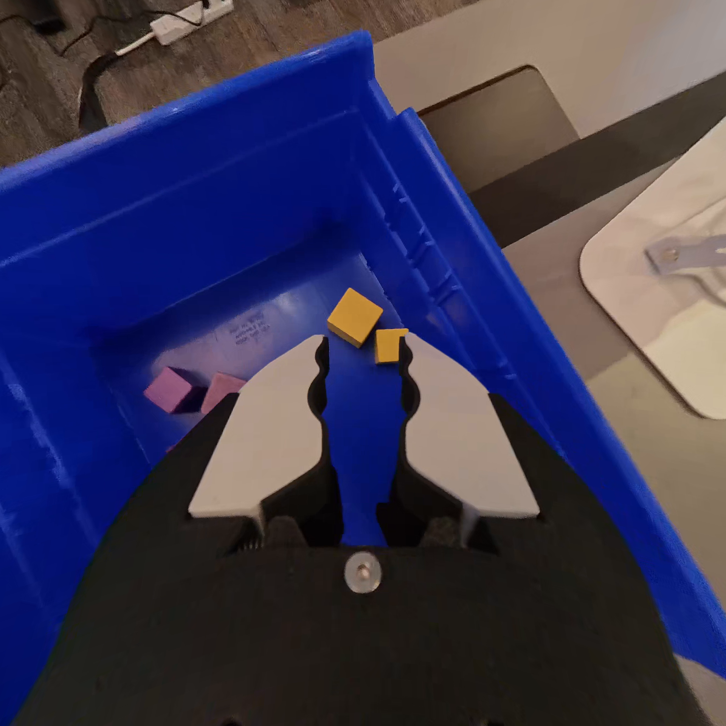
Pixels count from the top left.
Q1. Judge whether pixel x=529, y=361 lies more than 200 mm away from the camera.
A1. no

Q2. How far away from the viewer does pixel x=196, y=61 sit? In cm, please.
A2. 97.4 cm or so.

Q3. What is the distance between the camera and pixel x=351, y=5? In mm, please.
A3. About 1044 mm.

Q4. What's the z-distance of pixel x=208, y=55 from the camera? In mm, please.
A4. 979 mm.

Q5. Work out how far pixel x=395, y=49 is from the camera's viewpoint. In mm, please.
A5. It's roughly 232 mm from the lens.

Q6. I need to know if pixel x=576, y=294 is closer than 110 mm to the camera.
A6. no

